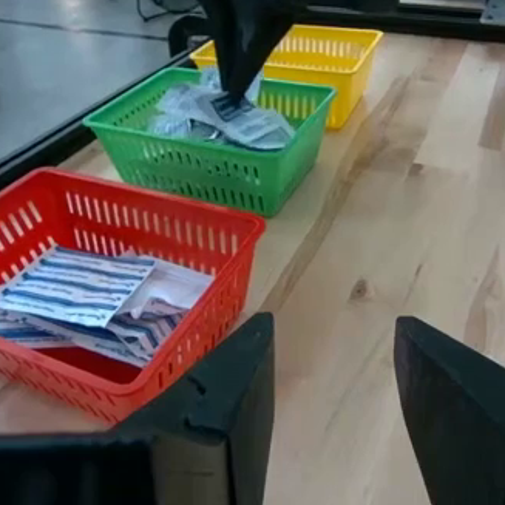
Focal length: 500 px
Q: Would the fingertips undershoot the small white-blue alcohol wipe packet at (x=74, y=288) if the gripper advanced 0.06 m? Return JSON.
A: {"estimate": true}
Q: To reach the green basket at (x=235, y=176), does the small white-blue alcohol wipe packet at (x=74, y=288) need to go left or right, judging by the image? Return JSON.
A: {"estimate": "right"}
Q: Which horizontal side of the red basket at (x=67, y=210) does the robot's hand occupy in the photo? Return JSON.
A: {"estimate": "right"}
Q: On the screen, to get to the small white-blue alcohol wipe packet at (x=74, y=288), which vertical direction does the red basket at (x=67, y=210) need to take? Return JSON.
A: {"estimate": "down"}
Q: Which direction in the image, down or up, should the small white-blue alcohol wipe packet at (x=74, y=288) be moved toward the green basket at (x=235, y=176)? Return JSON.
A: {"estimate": "up"}
